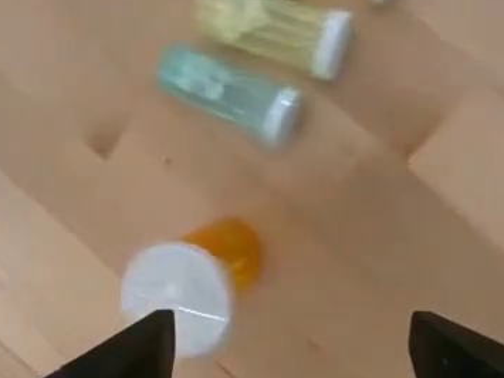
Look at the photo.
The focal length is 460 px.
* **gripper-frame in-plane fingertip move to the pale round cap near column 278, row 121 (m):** 0.002 to the left / 0.039 up
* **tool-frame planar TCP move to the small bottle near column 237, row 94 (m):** 0.019 to the left / 0.049 up
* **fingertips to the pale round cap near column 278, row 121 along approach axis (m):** 0.093
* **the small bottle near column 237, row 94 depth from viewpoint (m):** 0.190
